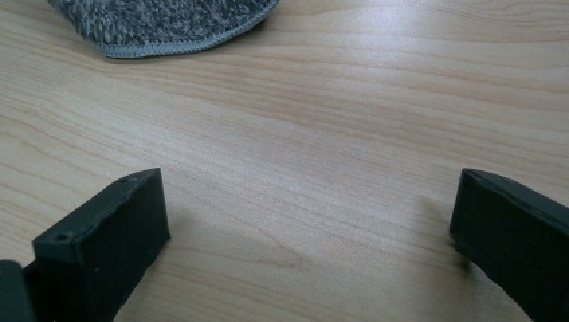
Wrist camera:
**Find the distance between the surface at (210, 108) and the camera.
Options: 5.7 centimeters | 11.9 centimeters**
11.9 centimeters

**So how far away from us is the surface at (274, 59) in this picture?
Options: 13.1 centimeters | 24.9 centimeters | 47.2 centimeters**
13.1 centimeters

**How far does the surface at (511, 138) sit from the surface at (210, 108)?
Options: 11.9 centimeters | 20.6 centimeters**
11.9 centimeters

**Range to the surface at (305, 252)?
Options: 5.1 centimeters | 16.8 centimeters | 9.3 centimeters**
9.3 centimeters

**Depth-wise, the surface at (133, 309) or the surface at (128, 61): which comes first?
Options: the surface at (133, 309) | the surface at (128, 61)**
the surface at (133, 309)

**distance from camera to the surface at (511, 138)?
Options: 17.1 centimeters | 11.1 centimeters**
11.1 centimeters

**How far is the surface at (532, 254) from me, looking through this camera?
Options: 6.0 centimeters | 12.3 centimeters**
6.0 centimeters

